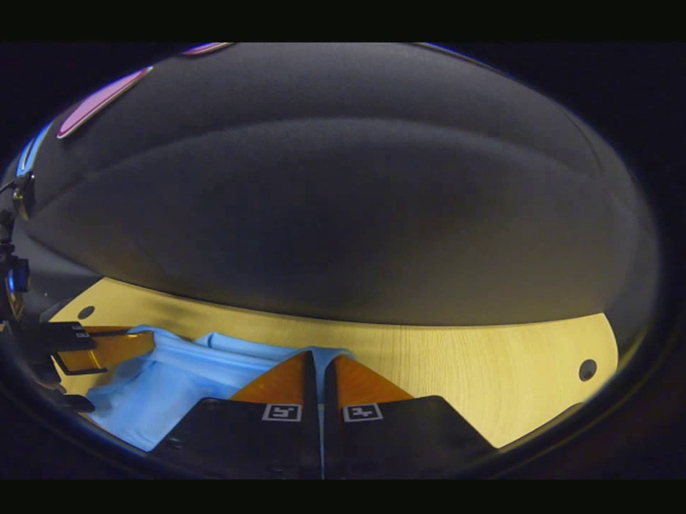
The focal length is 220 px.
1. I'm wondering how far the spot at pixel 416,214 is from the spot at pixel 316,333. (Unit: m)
The distance is about 0.208m.
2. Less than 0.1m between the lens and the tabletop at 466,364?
no
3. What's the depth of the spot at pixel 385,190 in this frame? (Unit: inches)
Around 4.7in.
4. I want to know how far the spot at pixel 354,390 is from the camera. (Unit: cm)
Depth: 8.5cm.
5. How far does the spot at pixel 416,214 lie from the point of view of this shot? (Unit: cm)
I'd say 13.0cm.
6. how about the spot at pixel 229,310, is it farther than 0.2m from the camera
yes
